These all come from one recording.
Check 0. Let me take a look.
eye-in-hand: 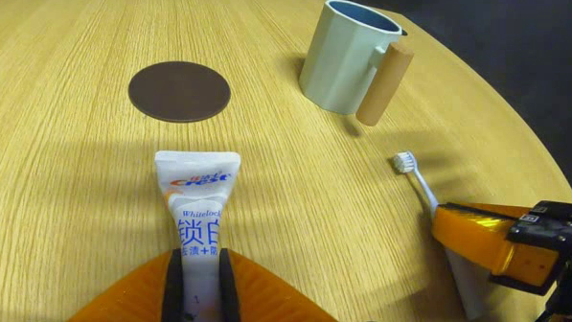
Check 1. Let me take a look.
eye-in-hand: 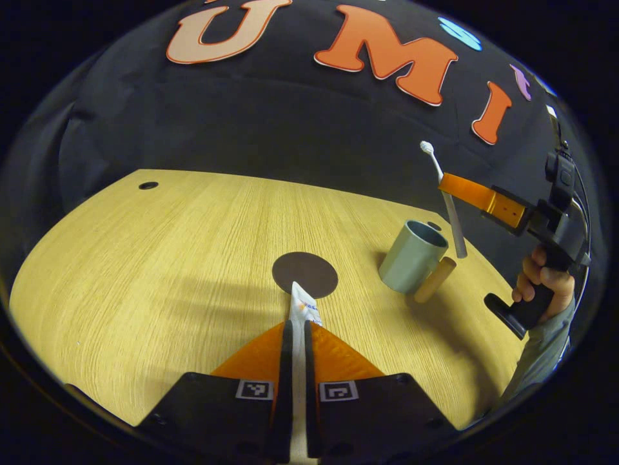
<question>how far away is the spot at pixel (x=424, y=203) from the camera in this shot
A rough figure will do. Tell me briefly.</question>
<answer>Roughly 66 cm.</answer>
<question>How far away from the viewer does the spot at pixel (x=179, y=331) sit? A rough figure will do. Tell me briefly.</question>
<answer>Maybe 16 cm.</answer>
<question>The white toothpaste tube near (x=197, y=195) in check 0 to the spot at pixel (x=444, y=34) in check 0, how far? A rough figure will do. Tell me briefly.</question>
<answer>About 83 cm apart.</answer>
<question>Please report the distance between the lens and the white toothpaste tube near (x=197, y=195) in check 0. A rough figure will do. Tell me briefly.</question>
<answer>15 cm or so.</answer>
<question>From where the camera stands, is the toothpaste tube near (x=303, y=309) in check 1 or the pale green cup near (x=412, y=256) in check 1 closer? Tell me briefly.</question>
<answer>the toothpaste tube</answer>
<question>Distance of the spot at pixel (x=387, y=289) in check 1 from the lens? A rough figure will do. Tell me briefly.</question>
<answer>I'd estimate 30 cm.</answer>
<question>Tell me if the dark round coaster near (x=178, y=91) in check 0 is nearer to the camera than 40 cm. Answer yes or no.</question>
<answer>yes</answer>
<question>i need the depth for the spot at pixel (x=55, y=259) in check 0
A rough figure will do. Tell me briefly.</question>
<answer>About 13 cm from the camera.</answer>
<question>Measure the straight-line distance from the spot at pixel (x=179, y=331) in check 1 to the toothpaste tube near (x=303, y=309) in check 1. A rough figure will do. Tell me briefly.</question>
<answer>approx 14 cm</answer>
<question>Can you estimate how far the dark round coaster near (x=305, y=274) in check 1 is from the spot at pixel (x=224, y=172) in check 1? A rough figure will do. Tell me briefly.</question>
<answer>Best guess: 43 cm.</answer>
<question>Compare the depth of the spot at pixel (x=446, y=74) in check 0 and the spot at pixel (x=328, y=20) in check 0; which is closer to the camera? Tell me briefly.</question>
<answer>The spot at pixel (x=328, y=20) in check 0 sits closer.</answer>
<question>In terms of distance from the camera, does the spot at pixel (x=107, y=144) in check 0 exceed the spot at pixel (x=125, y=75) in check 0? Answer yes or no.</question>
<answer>no</answer>
